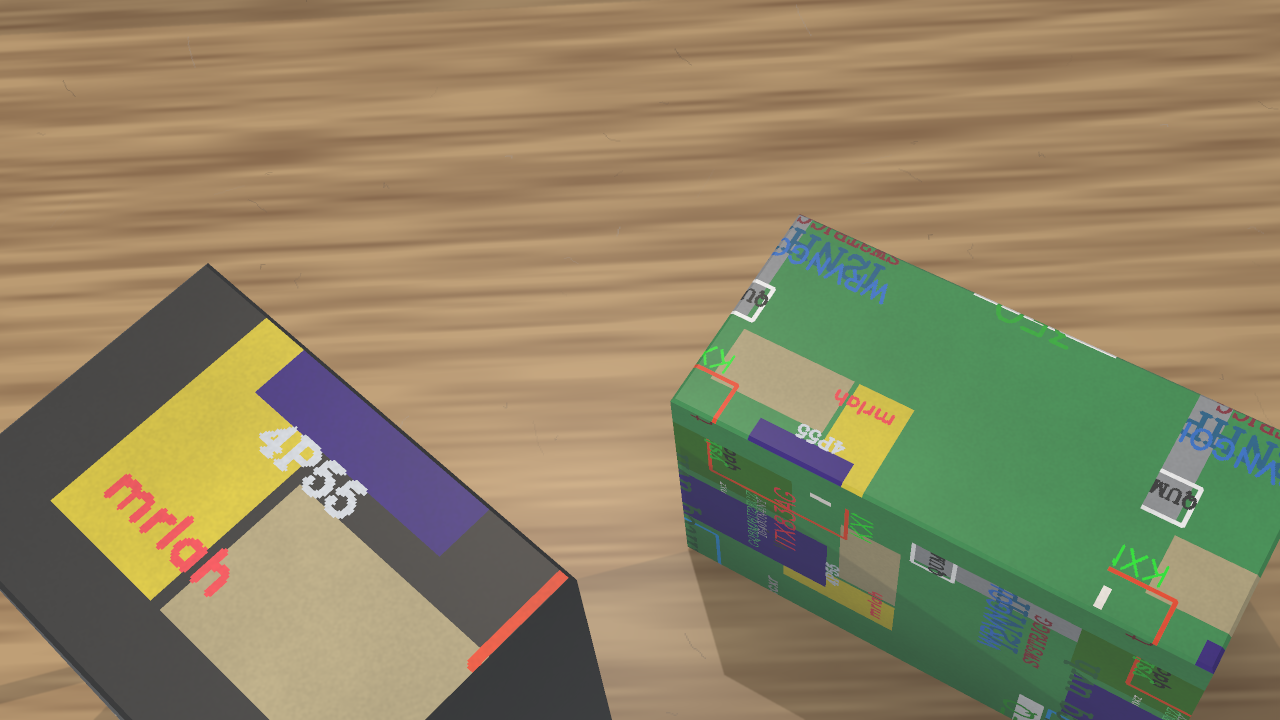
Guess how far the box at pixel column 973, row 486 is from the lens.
37.2 centimeters

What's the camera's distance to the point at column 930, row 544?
37.3 centimeters

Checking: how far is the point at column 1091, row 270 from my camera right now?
48.7 centimeters

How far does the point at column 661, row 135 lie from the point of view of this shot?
52.1 centimeters

